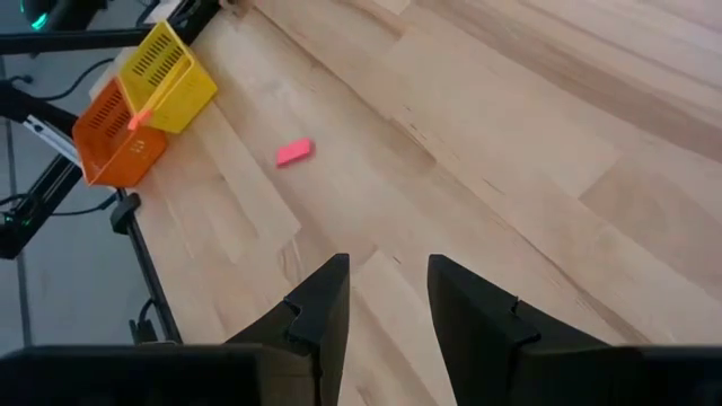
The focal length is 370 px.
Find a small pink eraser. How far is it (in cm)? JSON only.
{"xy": [299, 148], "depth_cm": 40.9}
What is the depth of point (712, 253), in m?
0.227
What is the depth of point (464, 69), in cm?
34.7
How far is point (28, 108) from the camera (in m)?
0.522
